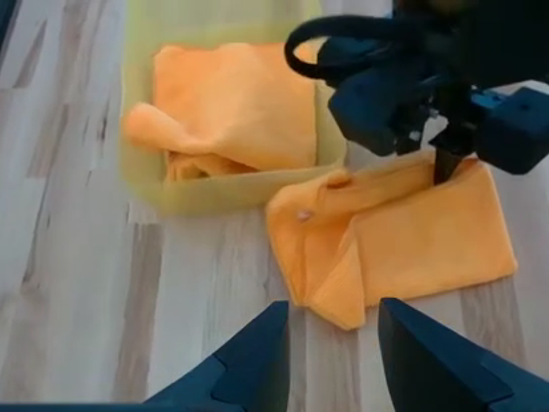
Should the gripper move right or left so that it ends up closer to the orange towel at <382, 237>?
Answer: right
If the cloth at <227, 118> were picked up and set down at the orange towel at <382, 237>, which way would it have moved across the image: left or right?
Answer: right
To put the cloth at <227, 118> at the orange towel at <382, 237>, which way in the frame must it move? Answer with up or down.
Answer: down
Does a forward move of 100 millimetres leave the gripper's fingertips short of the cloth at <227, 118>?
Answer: yes
